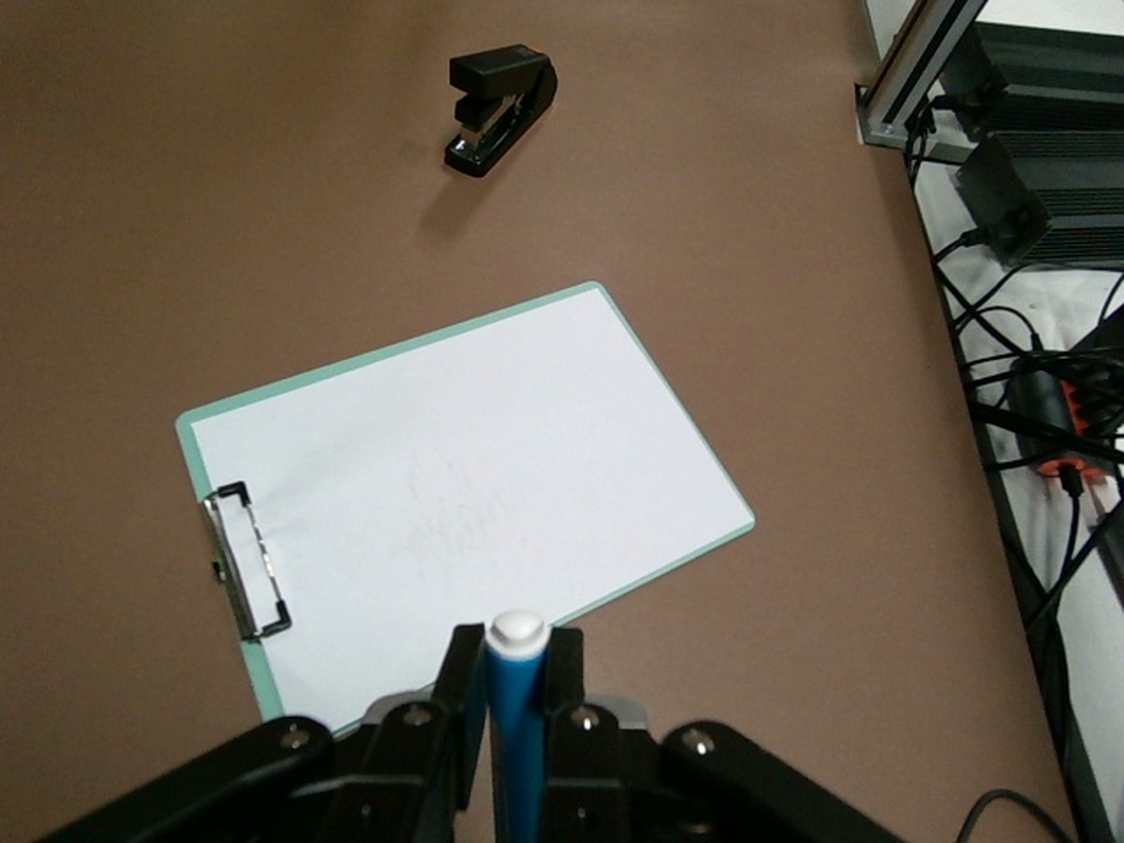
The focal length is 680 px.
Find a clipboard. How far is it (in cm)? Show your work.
Location: (466, 473)
Edge pixels: (226, 583), (694, 427)
Size in the image = √((694 − 226)² + (583 − 427)²) = 493 px
Actual size ≈ 30.6 cm
Depth = focal length × actual size / size in the image = 680 × 30.6 / 493 = 42.2 cm
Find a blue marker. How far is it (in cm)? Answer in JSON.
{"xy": [517, 636], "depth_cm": 14.5}
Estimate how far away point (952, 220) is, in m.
0.633
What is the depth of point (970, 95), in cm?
69.4
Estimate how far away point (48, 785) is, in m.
0.324
